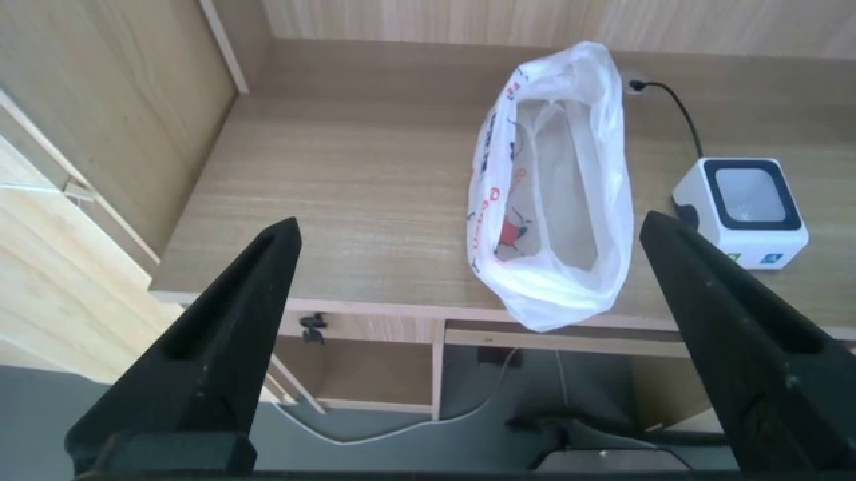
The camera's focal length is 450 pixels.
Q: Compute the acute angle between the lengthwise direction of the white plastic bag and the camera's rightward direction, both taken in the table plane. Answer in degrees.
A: 81
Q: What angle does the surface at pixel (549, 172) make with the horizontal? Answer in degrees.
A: 4
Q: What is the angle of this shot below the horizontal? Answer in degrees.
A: 55
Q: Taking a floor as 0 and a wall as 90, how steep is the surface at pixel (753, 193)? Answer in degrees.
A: 8
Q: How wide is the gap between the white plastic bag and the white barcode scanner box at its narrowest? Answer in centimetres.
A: 8.0
